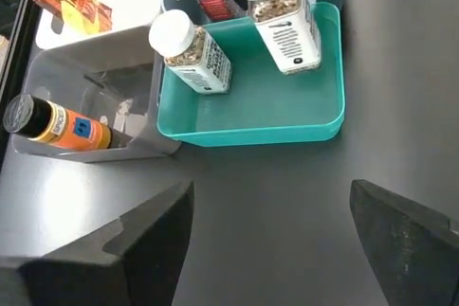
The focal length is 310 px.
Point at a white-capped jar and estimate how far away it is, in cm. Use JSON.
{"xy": [180, 40], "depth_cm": 28.4}
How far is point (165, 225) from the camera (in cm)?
7.8
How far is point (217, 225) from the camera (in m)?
0.34
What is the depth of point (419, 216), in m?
0.07
